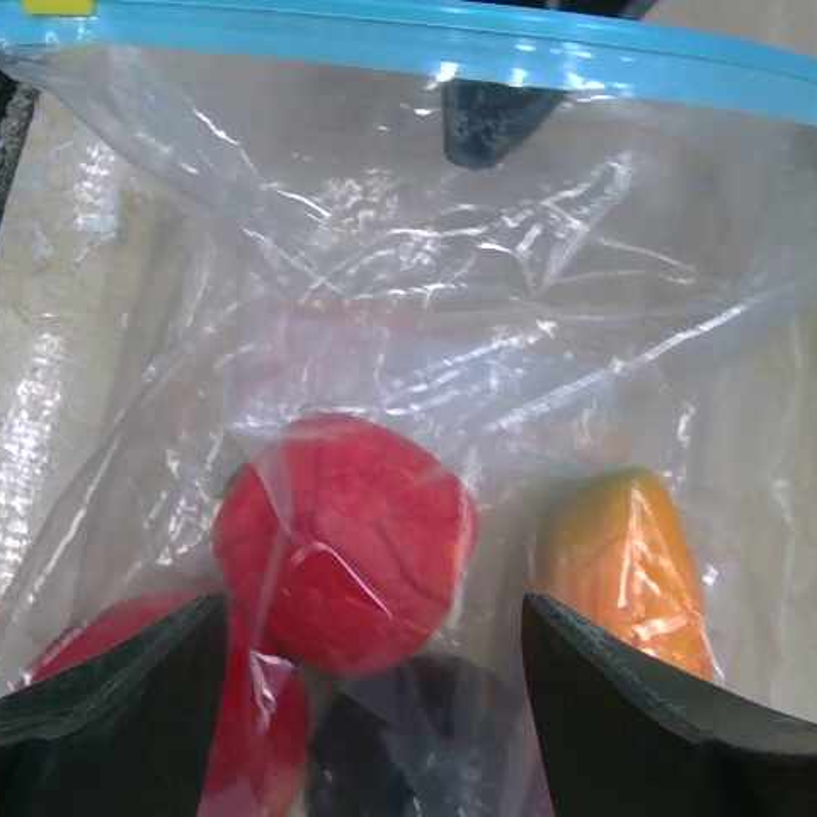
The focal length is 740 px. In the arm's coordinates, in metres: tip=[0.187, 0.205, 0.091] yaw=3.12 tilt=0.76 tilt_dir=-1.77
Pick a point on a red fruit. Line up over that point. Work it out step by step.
Red fruit: at (370, 552)
Going straight down, the gripper lands at: (360, 579)
Offset right in the image ≈ 0.002 m
Offset up in the image ≈ 0.006 m
Image right, in the arm's axes = (cos(yaw), sin(yaw)) = (cos(3.12), sin(3.12)) = (-1.000, 0.022)
Image up, in the arm's axes = (-sin(yaw), cos(yaw)) = (-0.022, -1.000)
Move = offset right × image right + offset up × image up = 0.002 × (-1.000, 0.022) + 0.006 × (-0.022, -1.000) = (-0.002, -0.006) m
New position = tip + move = (0.187, 0.205) + (-0.002, -0.006) = (0.185, 0.199) m
Length of the move = √((-0.002)² + (-0.006)²) = 0.006 m
Already lined up (within 0.02 m)? 0.006 < 0.02, so yes
